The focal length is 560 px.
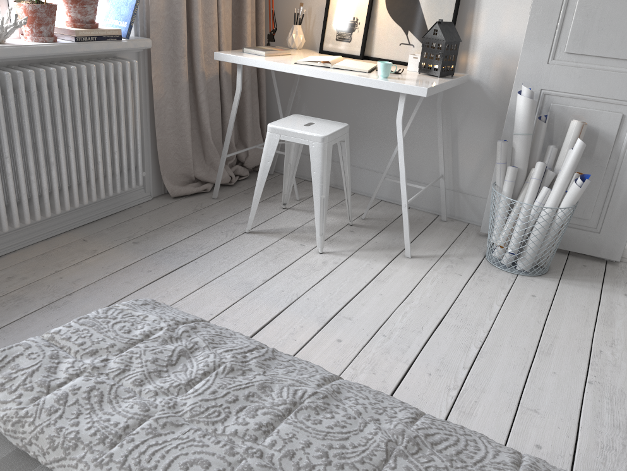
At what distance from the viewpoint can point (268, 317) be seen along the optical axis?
205cm

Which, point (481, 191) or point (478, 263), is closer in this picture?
point (478, 263)

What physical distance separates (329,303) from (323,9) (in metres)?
1.77

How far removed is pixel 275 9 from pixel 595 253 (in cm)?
218

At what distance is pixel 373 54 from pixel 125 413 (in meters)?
2.57

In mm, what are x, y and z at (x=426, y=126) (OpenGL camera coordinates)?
(611, 590, -3020)

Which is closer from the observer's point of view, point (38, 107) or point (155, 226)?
point (38, 107)

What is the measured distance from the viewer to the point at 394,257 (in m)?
2.60

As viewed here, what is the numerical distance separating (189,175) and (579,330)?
6.77ft

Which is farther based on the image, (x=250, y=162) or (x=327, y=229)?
(x=250, y=162)

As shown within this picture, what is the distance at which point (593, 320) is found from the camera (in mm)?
2231

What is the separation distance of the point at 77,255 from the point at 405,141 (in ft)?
5.84

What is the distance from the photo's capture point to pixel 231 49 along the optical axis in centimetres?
306

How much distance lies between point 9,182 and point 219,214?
1010 millimetres

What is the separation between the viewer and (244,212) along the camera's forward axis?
294cm

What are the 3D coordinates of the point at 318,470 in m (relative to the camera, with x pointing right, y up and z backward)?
(0.01, -0.28, -0.66)

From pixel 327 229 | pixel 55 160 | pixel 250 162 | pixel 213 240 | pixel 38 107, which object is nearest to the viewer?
pixel 38 107

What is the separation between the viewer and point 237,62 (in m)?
2.67

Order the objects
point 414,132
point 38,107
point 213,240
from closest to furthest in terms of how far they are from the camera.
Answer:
1. point 38,107
2. point 213,240
3. point 414,132

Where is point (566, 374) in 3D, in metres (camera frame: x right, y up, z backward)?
(0.85, -0.47, -1.89)

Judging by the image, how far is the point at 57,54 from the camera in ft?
7.27

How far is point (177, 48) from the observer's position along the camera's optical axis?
2.72 meters

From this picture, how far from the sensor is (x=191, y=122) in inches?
118
